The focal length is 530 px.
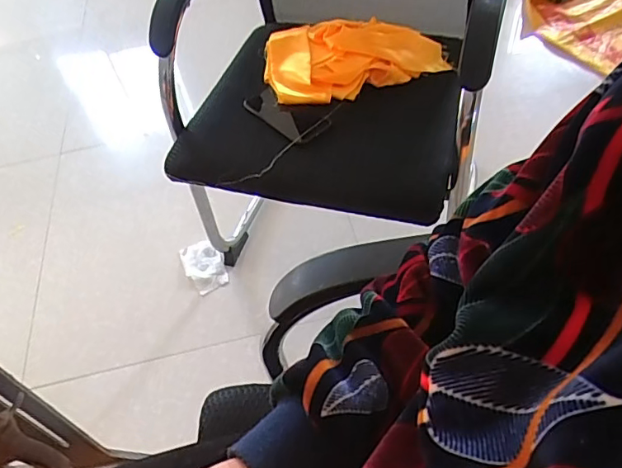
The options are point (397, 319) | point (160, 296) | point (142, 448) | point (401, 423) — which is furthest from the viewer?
point (160, 296)

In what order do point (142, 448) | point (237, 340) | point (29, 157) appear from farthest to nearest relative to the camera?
point (29, 157)
point (237, 340)
point (142, 448)

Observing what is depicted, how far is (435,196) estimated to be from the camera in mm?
837

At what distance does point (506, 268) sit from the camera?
0.247 m

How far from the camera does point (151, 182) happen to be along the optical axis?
5.041 feet

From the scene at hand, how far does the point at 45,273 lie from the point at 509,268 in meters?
1.307

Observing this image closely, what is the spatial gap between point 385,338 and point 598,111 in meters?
0.187

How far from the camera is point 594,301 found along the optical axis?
225mm

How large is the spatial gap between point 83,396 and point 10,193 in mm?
766

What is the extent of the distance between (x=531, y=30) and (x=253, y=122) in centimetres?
132.1

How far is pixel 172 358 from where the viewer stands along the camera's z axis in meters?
1.115

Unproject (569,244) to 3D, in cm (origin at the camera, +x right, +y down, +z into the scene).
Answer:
(11.0, 0.5, 22.4)

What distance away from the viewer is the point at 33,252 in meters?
1.357

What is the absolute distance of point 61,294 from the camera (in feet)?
4.132

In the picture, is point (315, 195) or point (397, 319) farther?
point (315, 195)

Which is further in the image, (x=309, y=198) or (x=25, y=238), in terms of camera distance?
(x=25, y=238)

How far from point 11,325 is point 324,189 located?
0.856 m

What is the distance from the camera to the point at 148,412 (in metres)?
1.050

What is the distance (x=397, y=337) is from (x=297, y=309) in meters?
0.159

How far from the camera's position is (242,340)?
1.127 meters

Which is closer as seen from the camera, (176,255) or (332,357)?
(332,357)

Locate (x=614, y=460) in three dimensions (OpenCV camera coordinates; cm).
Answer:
(9.9, 7.4, 17.2)

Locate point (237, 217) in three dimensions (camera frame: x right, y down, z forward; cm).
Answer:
(-19.3, -4.3, 137.8)
